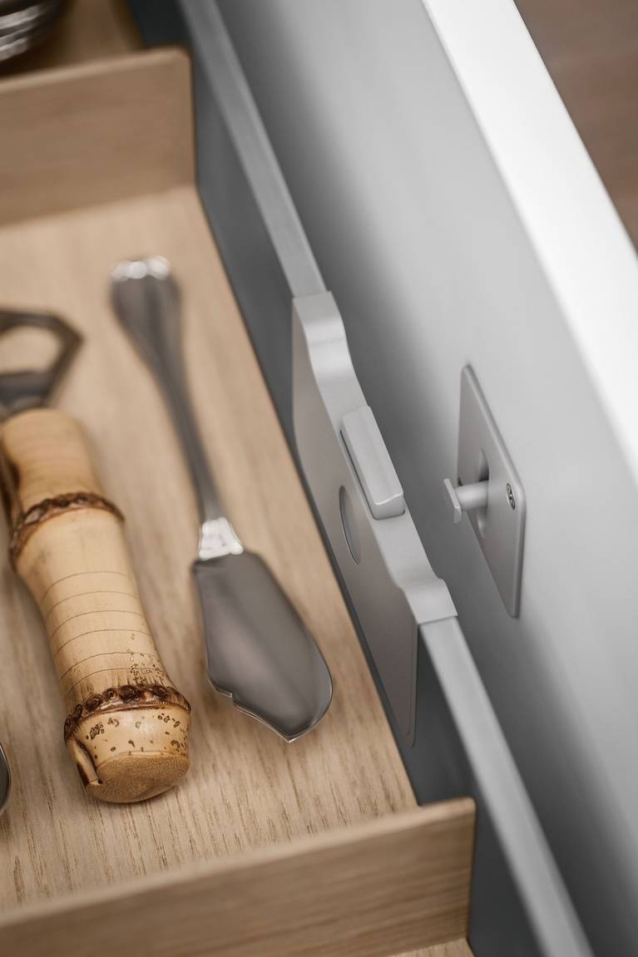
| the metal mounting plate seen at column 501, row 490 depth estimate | 0.443 m. |
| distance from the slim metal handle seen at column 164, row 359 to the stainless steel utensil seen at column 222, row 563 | 0.086 m. |
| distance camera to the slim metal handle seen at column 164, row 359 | 0.582 m. |
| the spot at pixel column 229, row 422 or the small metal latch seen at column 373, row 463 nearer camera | The small metal latch seen at column 373, row 463. |
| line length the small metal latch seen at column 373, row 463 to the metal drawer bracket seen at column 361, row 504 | 0.012 m. |
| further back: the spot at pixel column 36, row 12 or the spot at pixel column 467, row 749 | The spot at pixel column 36, row 12. |
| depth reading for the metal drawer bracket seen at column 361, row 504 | 0.483 m. |
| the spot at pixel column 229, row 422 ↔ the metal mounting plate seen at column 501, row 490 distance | 0.149 m. |
